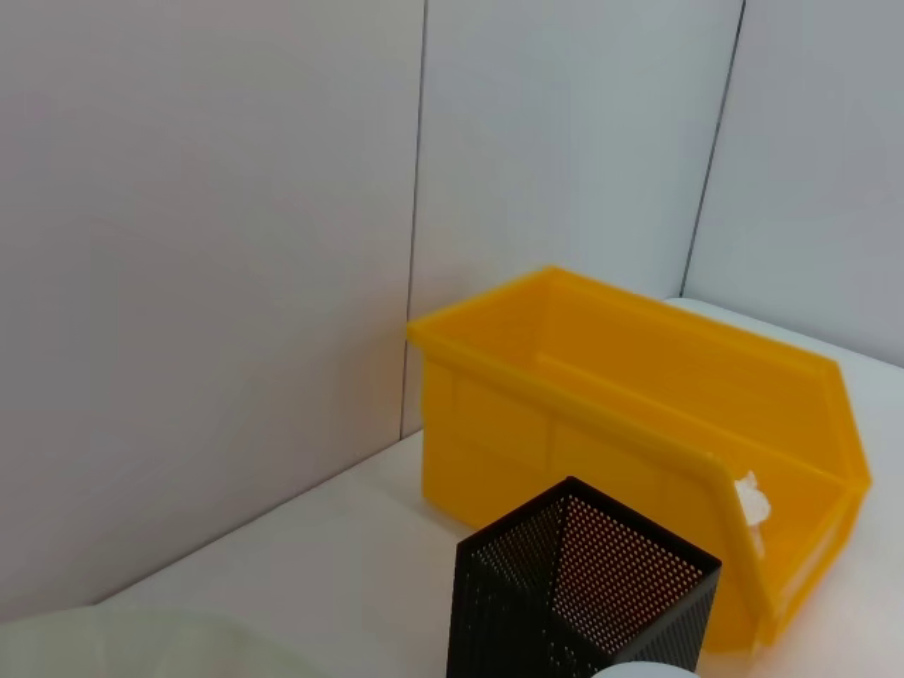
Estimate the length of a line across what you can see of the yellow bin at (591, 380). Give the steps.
Actual size ≈ 25.5 cm
Opposite edges: (417, 321), (844, 543)
Size in the image = √((844 - 417)² + (543 - 321)²) = 481 px
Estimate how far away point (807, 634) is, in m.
0.45
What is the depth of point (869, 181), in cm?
73.1
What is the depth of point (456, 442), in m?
0.48
